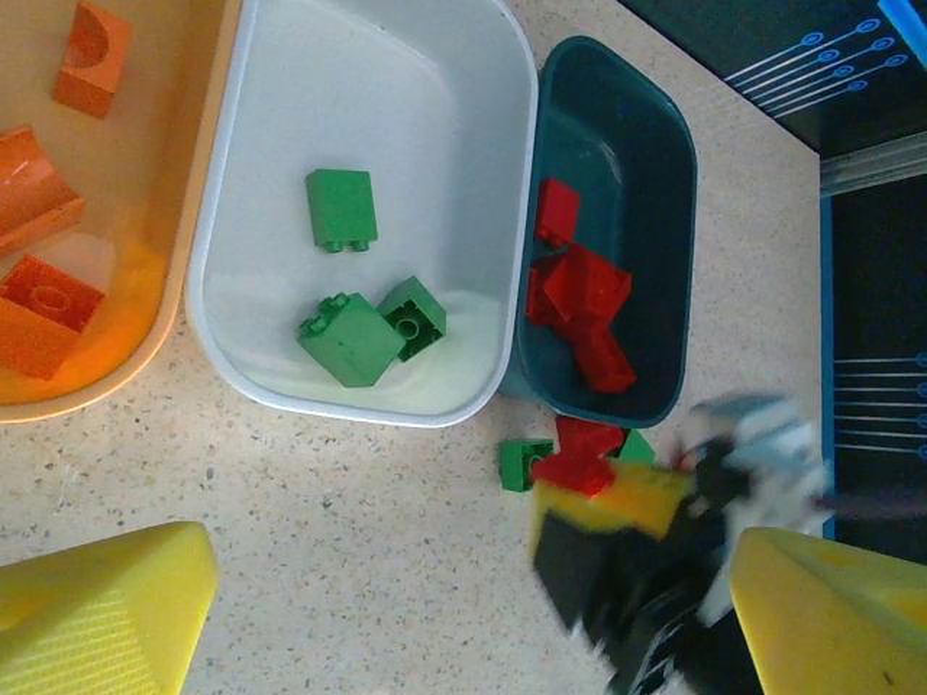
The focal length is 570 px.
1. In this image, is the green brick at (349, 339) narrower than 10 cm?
Yes.
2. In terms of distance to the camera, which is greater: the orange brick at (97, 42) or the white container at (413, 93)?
white container
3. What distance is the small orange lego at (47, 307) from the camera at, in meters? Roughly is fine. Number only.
0.22
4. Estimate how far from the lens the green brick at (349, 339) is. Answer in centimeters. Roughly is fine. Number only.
28
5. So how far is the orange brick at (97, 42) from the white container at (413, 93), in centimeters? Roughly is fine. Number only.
17
